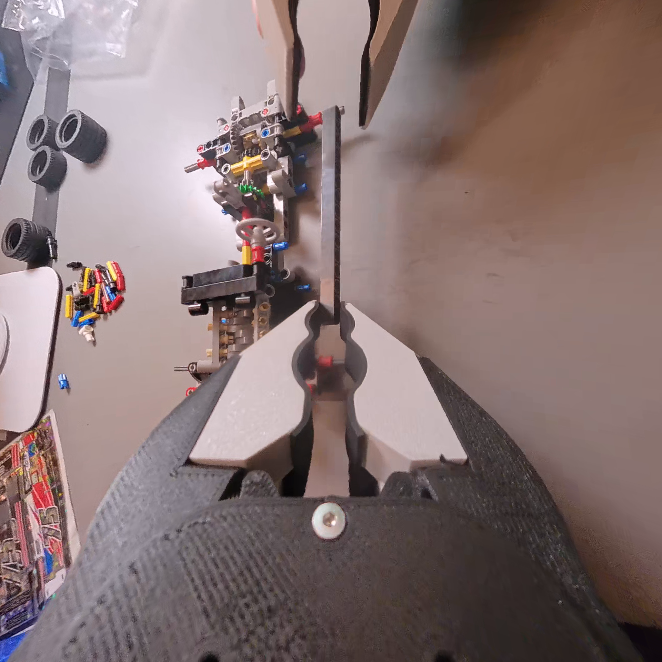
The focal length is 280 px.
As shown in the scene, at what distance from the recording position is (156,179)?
0.26m

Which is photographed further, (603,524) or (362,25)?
(362,25)

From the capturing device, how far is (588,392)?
132mm

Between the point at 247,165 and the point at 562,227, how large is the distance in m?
0.19

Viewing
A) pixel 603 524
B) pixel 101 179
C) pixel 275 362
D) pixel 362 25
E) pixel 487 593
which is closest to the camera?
pixel 487 593

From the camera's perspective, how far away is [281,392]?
0.08 metres

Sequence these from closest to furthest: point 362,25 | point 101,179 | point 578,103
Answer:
point 578,103
point 362,25
point 101,179

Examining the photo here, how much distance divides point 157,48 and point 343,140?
25.7 centimetres

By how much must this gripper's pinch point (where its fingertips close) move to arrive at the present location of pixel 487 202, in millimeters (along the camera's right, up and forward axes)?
(89, 59, 5)

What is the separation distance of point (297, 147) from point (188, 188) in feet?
0.35

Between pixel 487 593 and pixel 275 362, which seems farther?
pixel 275 362

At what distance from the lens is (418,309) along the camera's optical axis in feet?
0.54

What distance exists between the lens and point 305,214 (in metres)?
0.20

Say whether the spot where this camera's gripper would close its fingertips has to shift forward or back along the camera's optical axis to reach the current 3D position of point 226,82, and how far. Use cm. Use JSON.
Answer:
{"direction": "forward", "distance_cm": 9.0}

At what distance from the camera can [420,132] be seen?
0.18 m

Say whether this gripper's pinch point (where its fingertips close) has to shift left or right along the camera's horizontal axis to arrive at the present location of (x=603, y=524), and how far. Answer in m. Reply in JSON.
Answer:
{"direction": "right", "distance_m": 0.121}

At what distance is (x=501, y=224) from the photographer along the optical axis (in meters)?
0.15

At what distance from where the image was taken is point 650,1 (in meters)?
0.14

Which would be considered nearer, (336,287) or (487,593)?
(487,593)

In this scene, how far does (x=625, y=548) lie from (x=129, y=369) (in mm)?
328

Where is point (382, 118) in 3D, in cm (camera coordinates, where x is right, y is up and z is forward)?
(3.5, 14.3, 18.7)

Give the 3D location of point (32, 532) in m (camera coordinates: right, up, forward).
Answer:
(-0.272, -0.183, 0.252)

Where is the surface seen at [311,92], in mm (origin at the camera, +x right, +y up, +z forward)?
(-14, 181, 210)

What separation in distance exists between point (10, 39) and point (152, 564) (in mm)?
608

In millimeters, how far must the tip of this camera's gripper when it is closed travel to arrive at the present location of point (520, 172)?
128

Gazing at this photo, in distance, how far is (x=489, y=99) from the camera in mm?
165

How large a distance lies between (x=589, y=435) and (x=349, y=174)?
199mm
